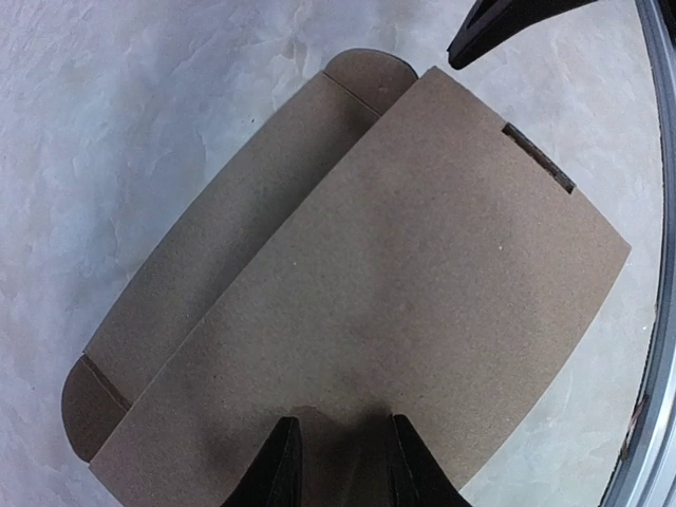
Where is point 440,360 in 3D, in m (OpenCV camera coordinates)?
(0.028, 0.030, 0.098)

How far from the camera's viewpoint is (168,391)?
9.8 cm

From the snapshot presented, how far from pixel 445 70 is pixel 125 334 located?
0.630ft

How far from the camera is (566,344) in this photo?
0.10m

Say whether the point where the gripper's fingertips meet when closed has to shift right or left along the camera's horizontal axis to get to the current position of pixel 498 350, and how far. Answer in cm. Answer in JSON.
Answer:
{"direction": "right", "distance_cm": 4.4}

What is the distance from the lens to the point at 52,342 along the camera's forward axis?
0.15 m

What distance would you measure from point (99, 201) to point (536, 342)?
0.20 m

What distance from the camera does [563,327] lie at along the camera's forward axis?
0.321 ft

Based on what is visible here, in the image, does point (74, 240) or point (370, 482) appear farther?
point (74, 240)

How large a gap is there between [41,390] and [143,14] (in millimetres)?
228

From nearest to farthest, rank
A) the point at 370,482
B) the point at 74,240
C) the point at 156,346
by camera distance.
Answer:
the point at 370,482 < the point at 156,346 < the point at 74,240

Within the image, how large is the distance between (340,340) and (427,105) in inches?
3.03

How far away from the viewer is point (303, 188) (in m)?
0.14

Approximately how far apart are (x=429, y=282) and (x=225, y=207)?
8.7 cm

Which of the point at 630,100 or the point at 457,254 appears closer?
the point at 457,254

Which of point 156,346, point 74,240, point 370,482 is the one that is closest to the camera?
point 370,482

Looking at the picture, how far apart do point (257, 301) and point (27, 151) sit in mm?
194

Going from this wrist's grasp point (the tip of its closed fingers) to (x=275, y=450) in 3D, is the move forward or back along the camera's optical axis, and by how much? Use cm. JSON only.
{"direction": "back", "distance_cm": 1.7}

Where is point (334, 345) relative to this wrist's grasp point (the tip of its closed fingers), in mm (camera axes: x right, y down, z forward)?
(-3, -26, 6)

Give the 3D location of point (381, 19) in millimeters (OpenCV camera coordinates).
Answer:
(23, -125, 171)

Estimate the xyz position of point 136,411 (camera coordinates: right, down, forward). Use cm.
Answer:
(-6.3, 4.9, 9.7)

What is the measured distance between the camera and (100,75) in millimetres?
171

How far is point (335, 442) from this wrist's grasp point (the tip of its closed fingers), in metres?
0.003

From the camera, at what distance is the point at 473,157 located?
4.22 inches

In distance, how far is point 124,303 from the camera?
0.459ft

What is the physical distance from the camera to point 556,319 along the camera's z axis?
3.88 inches

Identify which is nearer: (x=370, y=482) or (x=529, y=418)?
(x=370, y=482)
